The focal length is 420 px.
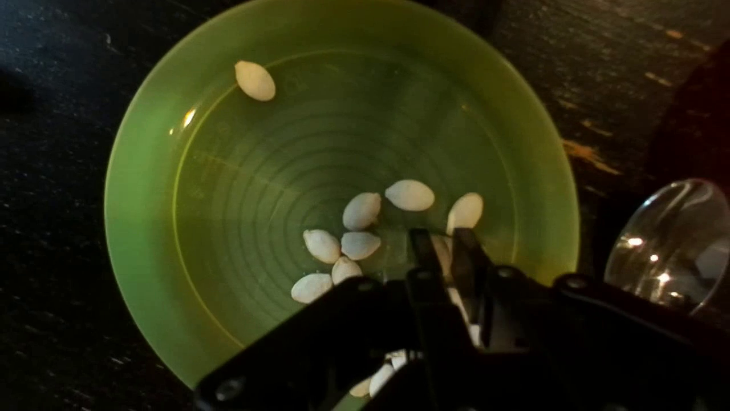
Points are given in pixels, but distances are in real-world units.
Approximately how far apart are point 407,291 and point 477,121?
7.9 cm

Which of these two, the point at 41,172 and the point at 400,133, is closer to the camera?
the point at 400,133

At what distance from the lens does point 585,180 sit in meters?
0.168

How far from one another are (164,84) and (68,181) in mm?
75

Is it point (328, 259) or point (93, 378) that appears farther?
point (93, 378)

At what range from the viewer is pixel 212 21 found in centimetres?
15.8

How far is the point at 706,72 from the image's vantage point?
155mm

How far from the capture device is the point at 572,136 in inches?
6.50

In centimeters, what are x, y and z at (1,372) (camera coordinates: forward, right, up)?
(22.3, -19.5, -8.7)

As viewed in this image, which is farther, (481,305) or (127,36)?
(127,36)

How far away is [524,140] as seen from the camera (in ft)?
0.533

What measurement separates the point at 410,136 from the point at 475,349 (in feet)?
0.326

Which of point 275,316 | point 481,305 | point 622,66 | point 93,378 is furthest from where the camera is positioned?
point 93,378

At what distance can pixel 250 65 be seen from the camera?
0.164 meters

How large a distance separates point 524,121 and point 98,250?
0.201 metres

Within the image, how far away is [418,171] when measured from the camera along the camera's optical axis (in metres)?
0.171

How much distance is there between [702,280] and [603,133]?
0.065m

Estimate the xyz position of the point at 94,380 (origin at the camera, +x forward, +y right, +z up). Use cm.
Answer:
(21.8, -14.2, -8.9)

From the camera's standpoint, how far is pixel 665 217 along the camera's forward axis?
0.482ft

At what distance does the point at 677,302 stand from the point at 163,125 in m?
0.215

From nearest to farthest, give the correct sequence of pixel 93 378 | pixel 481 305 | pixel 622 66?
pixel 481 305 → pixel 622 66 → pixel 93 378

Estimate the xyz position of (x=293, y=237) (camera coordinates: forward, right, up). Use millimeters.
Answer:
(183, -32, -13)

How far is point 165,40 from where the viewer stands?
6.91 inches
